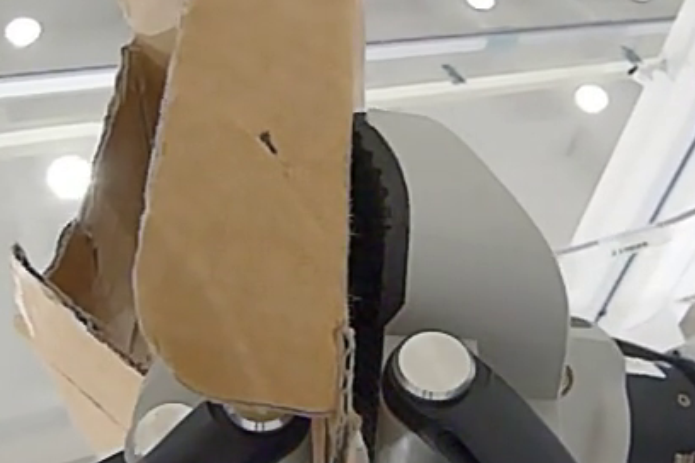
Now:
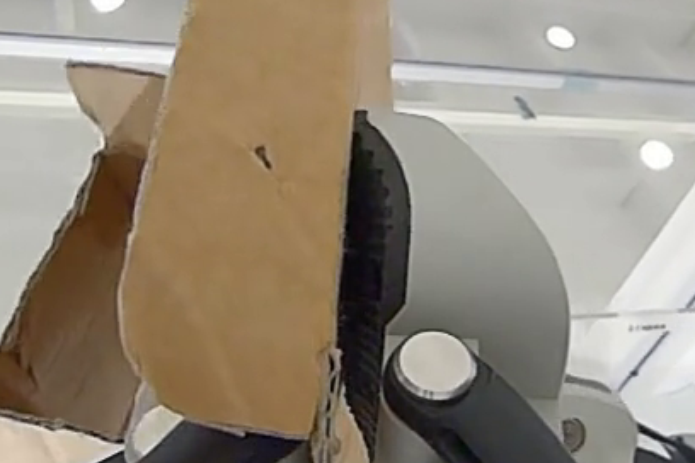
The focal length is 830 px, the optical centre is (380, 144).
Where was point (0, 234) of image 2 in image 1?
out of view
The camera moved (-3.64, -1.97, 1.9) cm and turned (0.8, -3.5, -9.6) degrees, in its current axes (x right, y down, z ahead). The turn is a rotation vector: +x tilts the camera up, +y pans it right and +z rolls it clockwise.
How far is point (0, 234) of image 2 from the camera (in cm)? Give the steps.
In image 1: out of view, so can't triangulate
Estimated depth ≈ 368.2 cm
